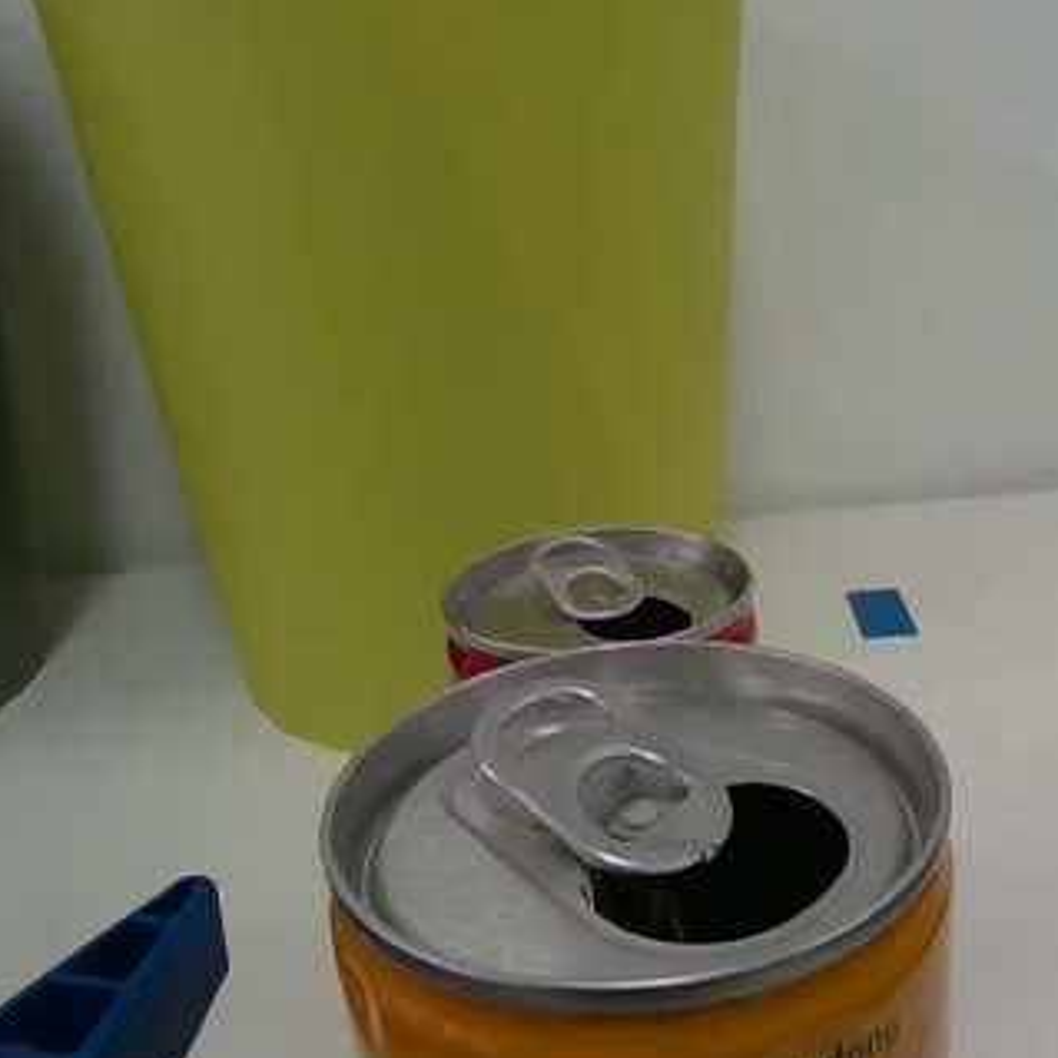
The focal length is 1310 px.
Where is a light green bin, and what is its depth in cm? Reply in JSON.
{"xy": [416, 257], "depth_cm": 31.4}
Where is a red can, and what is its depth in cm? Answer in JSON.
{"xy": [598, 605], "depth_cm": 21.5}
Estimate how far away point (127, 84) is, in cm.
30.4
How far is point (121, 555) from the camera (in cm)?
51.7
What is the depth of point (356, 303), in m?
0.318
